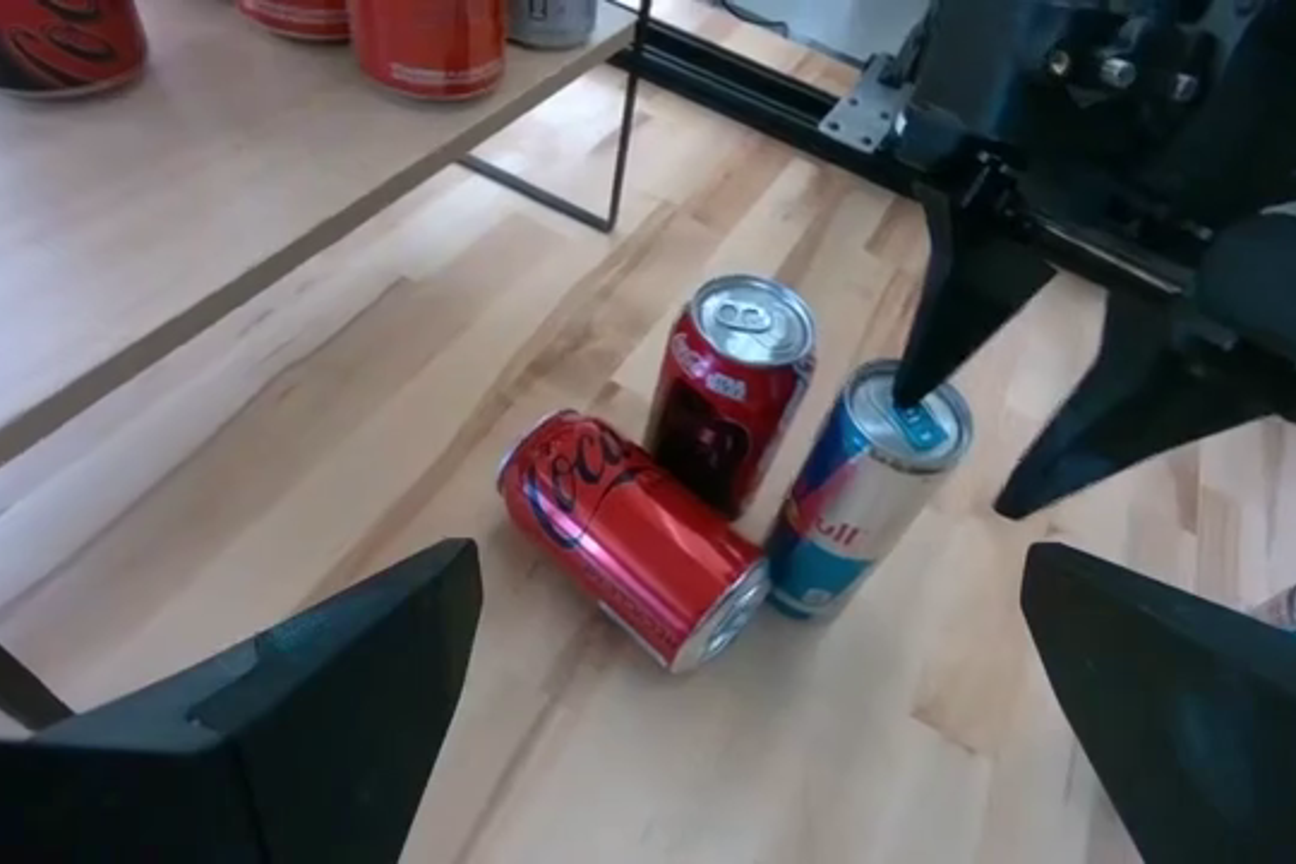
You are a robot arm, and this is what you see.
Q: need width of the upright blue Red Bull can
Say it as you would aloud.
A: forty-eight millimetres
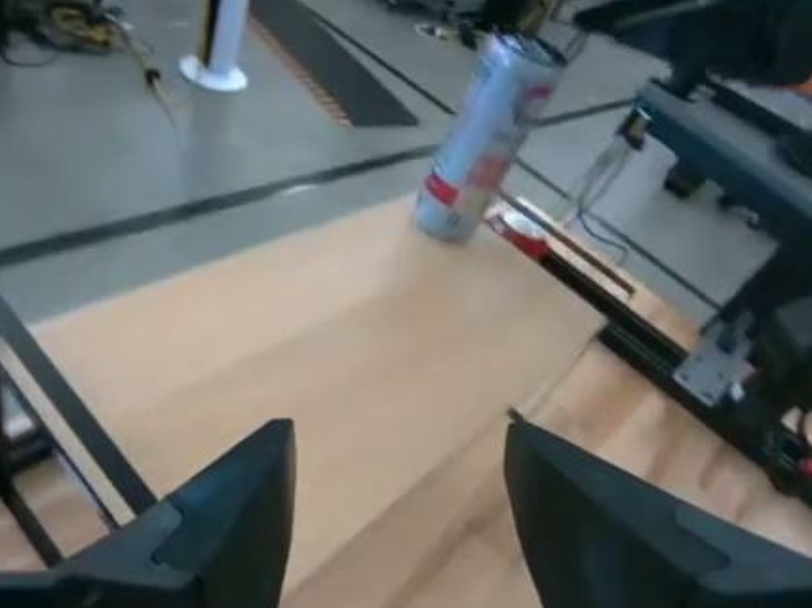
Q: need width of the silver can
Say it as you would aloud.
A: fifty-three millimetres
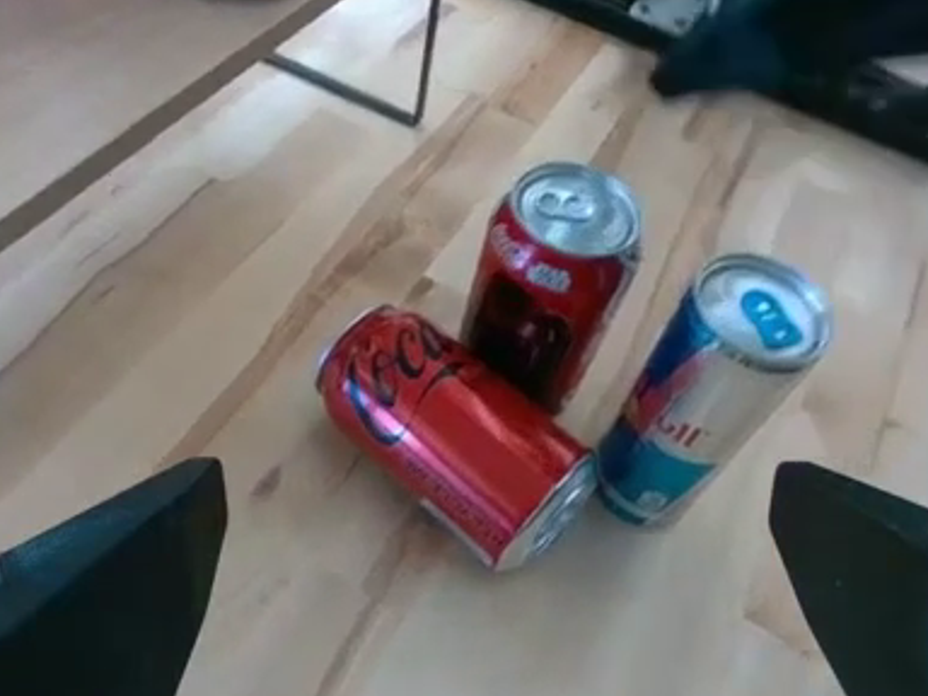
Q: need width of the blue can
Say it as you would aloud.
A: forty-eight millimetres
